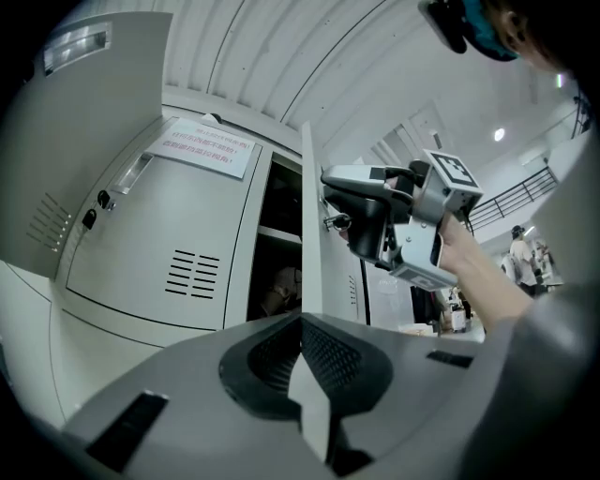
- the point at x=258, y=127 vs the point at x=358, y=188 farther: the point at x=258, y=127
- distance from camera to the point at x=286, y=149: 1.19 metres
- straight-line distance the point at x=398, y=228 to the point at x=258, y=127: 1.37 metres
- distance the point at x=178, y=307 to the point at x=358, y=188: 0.27 metres
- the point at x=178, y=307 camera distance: 0.14 metres
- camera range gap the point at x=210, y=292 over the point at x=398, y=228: 0.05 metres
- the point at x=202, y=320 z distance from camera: 0.16 metres
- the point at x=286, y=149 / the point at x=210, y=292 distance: 1.39 metres
